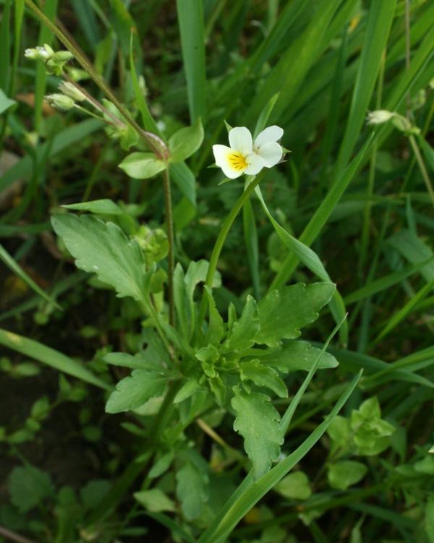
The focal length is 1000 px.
| grip width for the green leaf @ column 104, row 252 | 1 cm |
| the flower stem @ column 170, row 244 distance from lens | 19 cm |
| estimated depth of the slender green stem @ column 372, row 173 | 23 cm |
| the green leaf @ column 104, row 252 depth from viewpoint | 19 cm |
| distance from camera to the rosette of leaves @ column 210, row 346 | 18 cm |
| the rosette of leaves @ column 210, row 346 - width | 5 cm |
